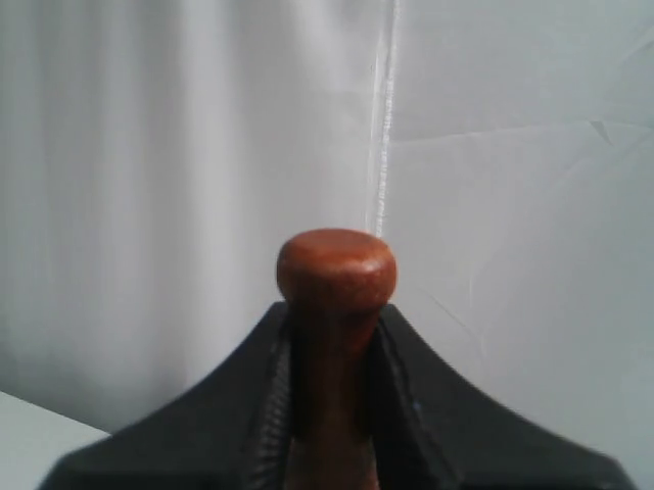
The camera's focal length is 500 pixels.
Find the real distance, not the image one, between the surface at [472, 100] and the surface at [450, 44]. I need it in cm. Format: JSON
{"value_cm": 6.1}

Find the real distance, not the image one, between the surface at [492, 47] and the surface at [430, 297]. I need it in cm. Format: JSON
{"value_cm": 26.3}

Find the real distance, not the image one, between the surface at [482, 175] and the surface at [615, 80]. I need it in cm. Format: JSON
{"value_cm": 13.9}

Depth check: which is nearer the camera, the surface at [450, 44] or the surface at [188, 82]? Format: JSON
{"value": "surface at [450, 44]"}

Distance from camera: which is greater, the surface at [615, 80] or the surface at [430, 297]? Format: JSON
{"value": "surface at [430, 297]"}

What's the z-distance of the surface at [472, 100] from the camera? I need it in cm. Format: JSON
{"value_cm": 50.8}

